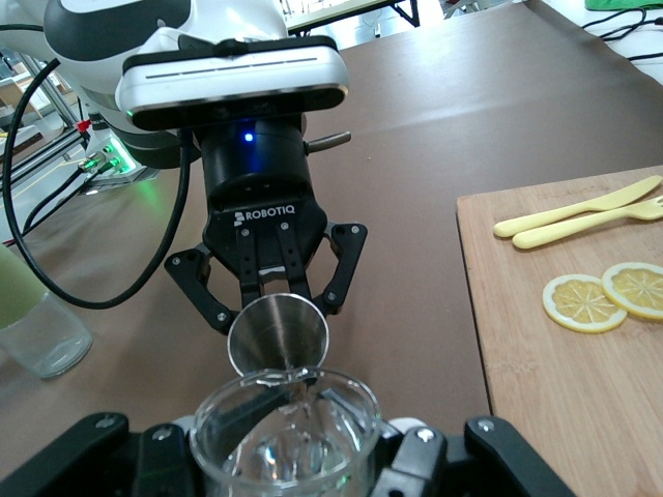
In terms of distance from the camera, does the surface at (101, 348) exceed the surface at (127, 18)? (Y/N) Y.
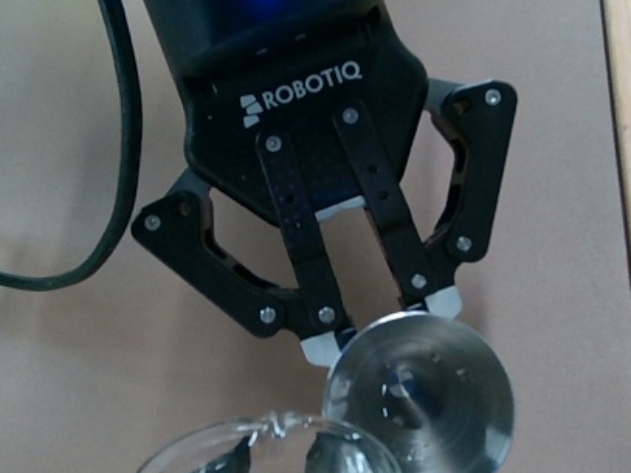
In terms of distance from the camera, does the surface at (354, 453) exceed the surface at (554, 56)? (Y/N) N.
